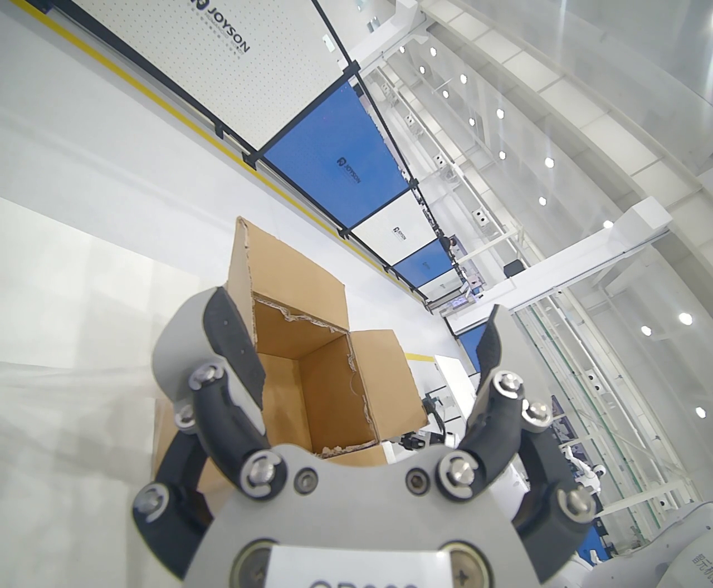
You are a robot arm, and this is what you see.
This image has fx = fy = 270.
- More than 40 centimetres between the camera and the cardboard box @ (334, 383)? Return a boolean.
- True
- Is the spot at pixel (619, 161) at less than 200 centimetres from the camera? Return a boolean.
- False
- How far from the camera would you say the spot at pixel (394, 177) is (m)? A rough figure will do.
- 2.87 metres
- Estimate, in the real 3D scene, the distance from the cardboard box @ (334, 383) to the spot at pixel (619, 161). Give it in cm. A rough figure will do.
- 623 centimetres
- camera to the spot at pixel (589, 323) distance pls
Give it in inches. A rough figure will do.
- 231 inches
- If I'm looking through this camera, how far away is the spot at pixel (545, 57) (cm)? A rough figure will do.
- 482 centimetres
